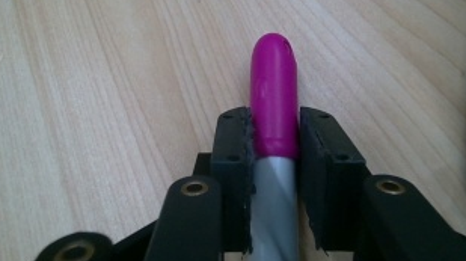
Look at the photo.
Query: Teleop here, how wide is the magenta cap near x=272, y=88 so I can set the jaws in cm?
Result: 1.3 centimeters
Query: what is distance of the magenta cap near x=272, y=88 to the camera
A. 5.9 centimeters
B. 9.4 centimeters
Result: B.
